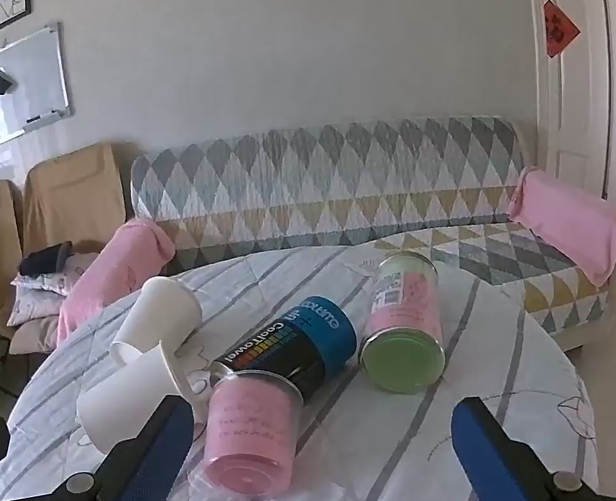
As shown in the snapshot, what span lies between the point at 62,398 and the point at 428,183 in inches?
55.34

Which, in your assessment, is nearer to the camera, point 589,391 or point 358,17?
point 589,391

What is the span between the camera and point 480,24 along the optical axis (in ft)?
4.733

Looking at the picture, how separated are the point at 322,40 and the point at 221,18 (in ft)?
1.333

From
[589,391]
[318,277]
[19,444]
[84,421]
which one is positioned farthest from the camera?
[589,391]

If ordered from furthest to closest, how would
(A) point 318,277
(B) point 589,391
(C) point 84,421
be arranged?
1. (B) point 589,391
2. (A) point 318,277
3. (C) point 84,421

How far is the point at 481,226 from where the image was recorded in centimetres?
146.1

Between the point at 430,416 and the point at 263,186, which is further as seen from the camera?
the point at 263,186

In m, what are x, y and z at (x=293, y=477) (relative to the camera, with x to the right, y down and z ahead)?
(-0.010, 0.149, 0.233)

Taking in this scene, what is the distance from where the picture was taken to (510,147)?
4.860 ft

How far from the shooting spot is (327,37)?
1.417m

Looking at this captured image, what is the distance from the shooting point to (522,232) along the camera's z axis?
4.492 ft

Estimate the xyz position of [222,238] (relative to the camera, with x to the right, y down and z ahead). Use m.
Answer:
(-0.308, -0.046, 1.423)

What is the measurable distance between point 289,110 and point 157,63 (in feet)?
1.869

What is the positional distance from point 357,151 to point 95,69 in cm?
112.0

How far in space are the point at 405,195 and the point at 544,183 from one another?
22.11 inches

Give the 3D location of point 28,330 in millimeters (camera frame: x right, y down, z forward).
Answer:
(-990, 248, 1126)

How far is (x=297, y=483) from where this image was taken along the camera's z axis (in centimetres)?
22.8

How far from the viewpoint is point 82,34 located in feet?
4.183

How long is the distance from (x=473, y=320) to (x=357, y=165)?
1139 mm

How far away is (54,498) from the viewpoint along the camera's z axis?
5.8 centimetres

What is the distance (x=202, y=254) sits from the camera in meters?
1.426
